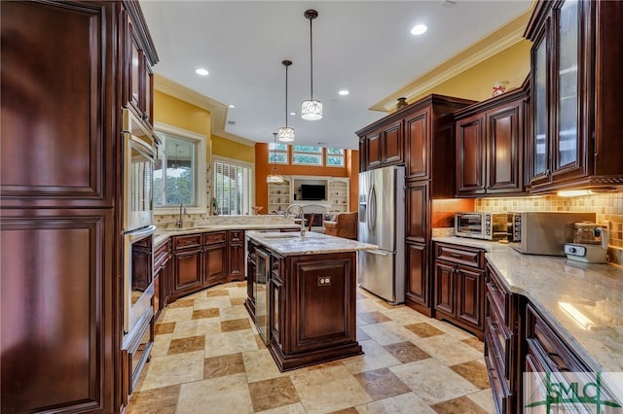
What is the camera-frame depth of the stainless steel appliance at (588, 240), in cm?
193.7
